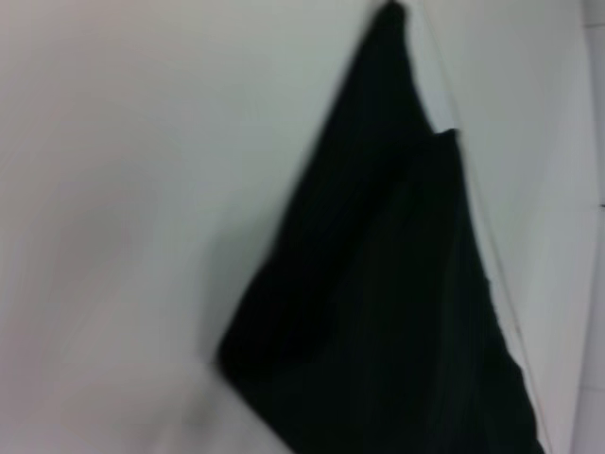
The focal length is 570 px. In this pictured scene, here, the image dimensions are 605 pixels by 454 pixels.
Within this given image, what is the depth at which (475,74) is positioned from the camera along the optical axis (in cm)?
41.5

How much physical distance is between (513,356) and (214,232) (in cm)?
45.4

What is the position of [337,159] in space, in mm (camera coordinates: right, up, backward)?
(17, 30, -244)

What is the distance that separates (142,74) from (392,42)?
16.1 centimetres

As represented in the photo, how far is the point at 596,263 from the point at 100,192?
1109 millimetres

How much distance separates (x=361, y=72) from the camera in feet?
0.86

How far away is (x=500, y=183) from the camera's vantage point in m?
0.49

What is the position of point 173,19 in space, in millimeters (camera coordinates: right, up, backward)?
(-35, 61, -167)

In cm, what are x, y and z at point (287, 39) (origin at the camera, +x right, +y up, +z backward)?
(-0.3, 7.2, -21.6)

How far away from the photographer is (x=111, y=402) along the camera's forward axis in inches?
5.92

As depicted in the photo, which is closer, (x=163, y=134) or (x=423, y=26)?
(x=163, y=134)

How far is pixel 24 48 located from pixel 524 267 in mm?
533

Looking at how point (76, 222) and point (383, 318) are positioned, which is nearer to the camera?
point (76, 222)

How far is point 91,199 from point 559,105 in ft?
2.26

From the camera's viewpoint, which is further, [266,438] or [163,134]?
[266,438]

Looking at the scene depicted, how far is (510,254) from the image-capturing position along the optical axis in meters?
0.53

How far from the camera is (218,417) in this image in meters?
0.19

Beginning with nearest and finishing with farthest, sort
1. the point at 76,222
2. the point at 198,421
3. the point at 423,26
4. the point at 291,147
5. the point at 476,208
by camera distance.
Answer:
the point at 76,222, the point at 198,421, the point at 291,147, the point at 423,26, the point at 476,208

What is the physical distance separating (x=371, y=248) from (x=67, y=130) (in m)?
0.14

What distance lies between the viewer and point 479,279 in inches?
16.37

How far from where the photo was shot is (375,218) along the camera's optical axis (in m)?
0.25

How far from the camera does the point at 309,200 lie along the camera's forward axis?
0.748 feet

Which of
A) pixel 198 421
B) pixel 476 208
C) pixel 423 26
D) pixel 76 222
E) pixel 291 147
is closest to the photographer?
pixel 76 222
